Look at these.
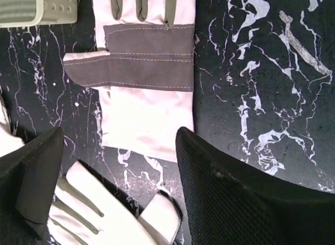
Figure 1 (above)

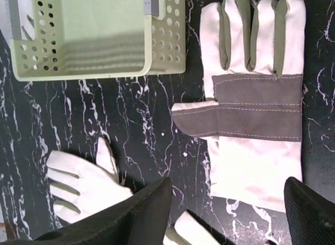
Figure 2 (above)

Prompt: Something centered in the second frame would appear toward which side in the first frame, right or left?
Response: left

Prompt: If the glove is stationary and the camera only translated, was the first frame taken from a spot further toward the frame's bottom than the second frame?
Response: yes

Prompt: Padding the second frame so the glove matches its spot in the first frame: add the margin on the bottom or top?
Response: bottom

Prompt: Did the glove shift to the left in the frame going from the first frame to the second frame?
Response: no

